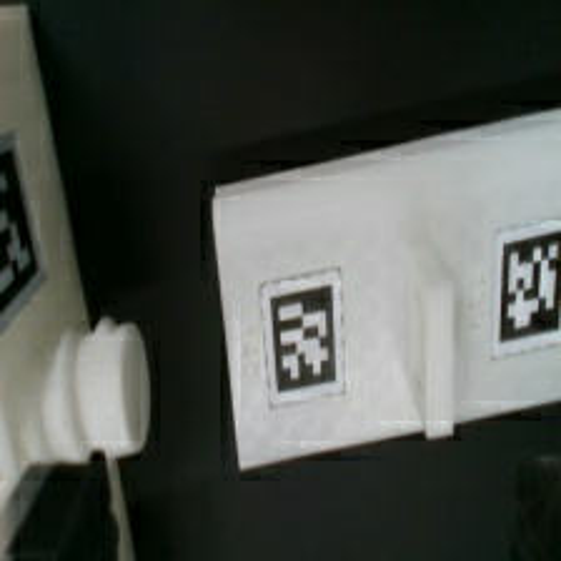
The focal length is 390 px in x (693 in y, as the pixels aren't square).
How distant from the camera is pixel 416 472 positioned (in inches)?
6.17

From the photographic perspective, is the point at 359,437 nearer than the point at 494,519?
Yes

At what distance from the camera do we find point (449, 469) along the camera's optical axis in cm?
15.7

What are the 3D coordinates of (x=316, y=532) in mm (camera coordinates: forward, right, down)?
(162, 13, 59)

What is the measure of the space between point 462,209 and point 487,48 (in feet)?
0.099

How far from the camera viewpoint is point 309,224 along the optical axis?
0.123 metres

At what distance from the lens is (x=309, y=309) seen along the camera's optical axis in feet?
0.422

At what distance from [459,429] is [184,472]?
10.7 cm

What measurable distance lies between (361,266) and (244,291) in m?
0.038

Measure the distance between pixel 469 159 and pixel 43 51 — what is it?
0.132 meters

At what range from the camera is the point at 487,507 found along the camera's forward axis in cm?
16.1

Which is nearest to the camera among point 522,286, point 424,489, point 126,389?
point 126,389

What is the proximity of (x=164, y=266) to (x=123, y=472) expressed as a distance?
51mm

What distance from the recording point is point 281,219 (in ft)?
0.404

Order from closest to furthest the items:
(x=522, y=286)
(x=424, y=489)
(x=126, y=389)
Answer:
(x=126, y=389) < (x=522, y=286) < (x=424, y=489)

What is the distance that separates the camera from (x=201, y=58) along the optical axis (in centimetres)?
12.4

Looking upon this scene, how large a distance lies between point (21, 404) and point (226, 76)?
77mm

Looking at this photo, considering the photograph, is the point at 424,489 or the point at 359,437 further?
the point at 424,489

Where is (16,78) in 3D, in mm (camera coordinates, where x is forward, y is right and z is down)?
(112, -76, -31)

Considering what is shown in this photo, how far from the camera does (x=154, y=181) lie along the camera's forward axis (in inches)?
5.16

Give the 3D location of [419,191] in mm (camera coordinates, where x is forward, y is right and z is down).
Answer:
(122, 42, -15)

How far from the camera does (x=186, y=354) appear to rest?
14.4 cm

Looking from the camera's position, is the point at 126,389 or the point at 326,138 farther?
the point at 326,138
